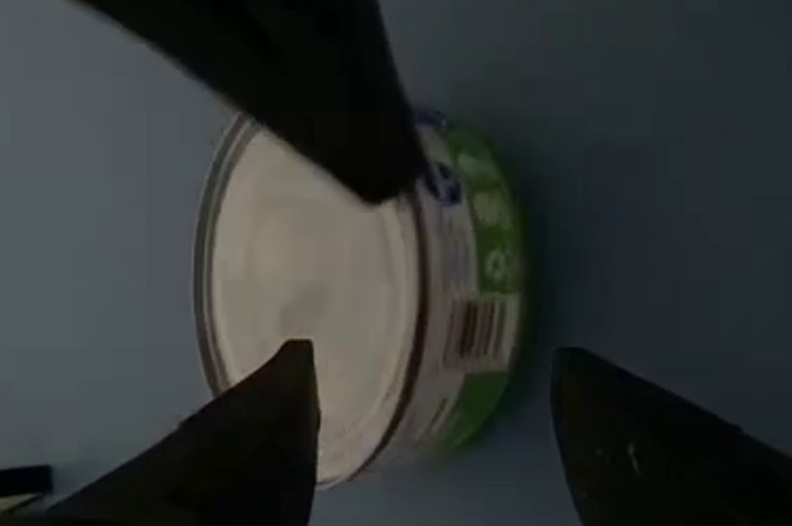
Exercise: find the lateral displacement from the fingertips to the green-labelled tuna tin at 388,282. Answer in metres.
left 0.010 m
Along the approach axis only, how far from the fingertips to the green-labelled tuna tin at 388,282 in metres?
about 0.026 m
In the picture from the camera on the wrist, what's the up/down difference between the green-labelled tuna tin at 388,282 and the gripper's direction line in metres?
up 0.006 m
